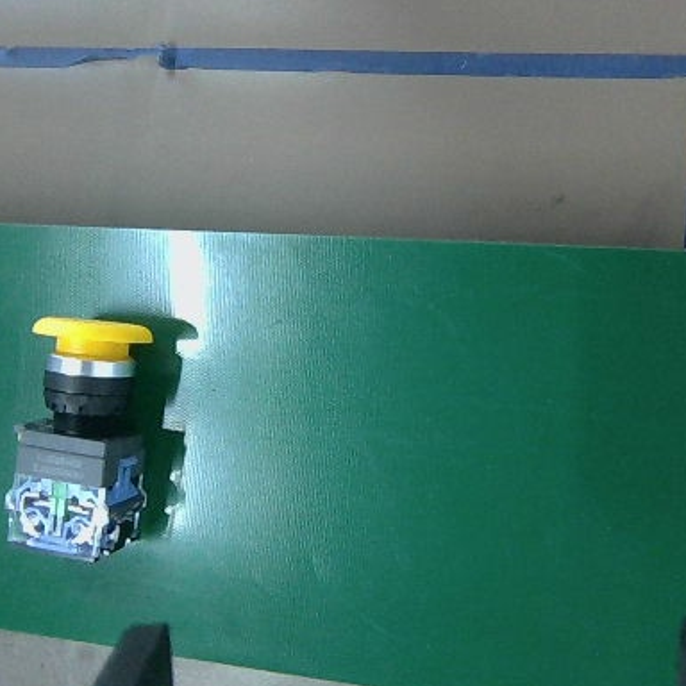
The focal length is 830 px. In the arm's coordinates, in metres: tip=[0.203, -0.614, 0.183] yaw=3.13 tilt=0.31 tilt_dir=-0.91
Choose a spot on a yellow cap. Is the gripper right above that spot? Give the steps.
Yellow cap: at (83, 340)
Spot straight below the gripper: (467, 559)
Gap right in the image: about -0.126 m
Gap up in the image: about 0.077 m
Image right, in the arm's axes = (cos(yaw), sin(yaw)) = (cos(3.13), sin(3.13)) = (-1.000, 0.012)
Image up, in the arm's axes = (-sin(yaw), cos(yaw)) = (-0.012, -1.000)
Move = gap right * image right + gap up * image up = -0.126 * (-1.000, 0.012) + 0.077 * (-0.012, -1.000) = (0.125, -0.079) m
Target = tip + move = (0.203, -0.614) + (0.125, -0.079) = (0.328, -0.693) m
Distance to move = sqrt(0.125^2 + (-0.079)^2) = 0.148 m
Lined up (within 0.02 m)? 0.148 >= 0.02, so no
